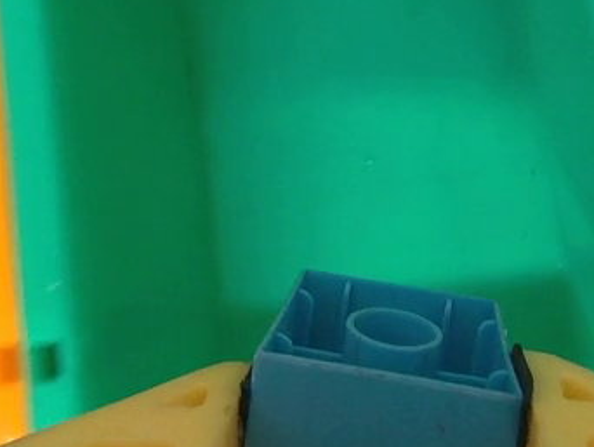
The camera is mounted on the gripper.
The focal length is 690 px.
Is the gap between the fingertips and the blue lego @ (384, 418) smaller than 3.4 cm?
yes
